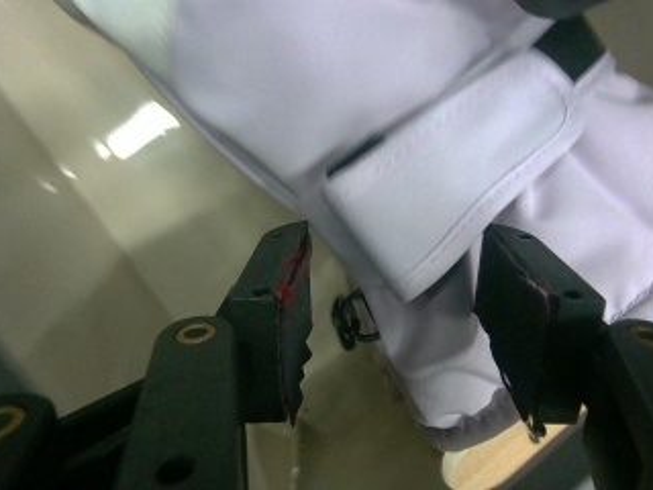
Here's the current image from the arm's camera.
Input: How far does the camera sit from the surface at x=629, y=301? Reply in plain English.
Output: Roughly 8.8 cm.
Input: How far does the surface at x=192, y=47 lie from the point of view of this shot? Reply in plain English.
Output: I'd estimate 7.8 cm.
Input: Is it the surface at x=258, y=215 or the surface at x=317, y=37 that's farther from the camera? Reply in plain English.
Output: I think the surface at x=258, y=215.
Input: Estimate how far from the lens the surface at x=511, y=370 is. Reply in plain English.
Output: I'd say 7.6 cm.
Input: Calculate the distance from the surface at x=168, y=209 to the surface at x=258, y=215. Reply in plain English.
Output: Around 3.0 cm, point to point.
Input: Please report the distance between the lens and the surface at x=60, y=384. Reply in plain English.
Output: The surface at x=60, y=384 sits about 8.9 cm away.
